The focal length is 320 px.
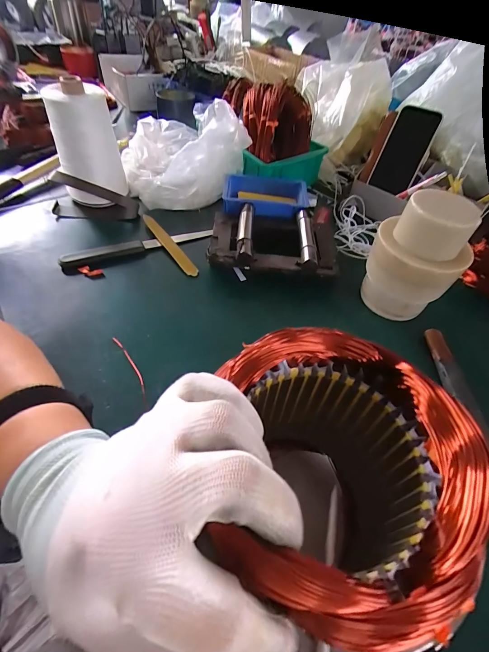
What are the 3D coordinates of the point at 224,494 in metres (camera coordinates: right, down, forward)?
(-0.007, 0.056, 0.105)

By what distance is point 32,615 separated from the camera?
315 millimetres

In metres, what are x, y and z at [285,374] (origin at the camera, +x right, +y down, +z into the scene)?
(0.027, 0.031, 0.204)

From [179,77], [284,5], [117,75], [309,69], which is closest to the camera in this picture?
[309,69]

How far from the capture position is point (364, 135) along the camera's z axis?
2.221 ft

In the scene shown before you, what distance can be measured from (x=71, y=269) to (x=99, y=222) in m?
0.14

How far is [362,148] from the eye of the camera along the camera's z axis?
695mm

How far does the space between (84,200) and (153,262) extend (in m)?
0.22

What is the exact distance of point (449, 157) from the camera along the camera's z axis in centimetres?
57.7

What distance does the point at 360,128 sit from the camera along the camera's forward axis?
0.66 m

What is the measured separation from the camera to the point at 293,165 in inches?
24.12

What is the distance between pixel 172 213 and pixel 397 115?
1.461ft

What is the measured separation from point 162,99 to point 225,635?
1.04m

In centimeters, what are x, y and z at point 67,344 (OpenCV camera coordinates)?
(-21.2, 2.2, 38.0)

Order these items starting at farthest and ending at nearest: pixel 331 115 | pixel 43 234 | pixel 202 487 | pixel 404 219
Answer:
pixel 331 115 > pixel 43 234 > pixel 404 219 > pixel 202 487

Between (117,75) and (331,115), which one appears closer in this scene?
(331,115)

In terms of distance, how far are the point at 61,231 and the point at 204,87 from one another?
0.50 metres

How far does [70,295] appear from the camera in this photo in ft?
1.43

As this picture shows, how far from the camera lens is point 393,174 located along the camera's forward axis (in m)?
0.59

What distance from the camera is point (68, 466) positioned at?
16.5 cm

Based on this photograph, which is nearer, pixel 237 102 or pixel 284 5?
pixel 237 102

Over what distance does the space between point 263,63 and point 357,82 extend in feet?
1.18

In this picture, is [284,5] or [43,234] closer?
[43,234]
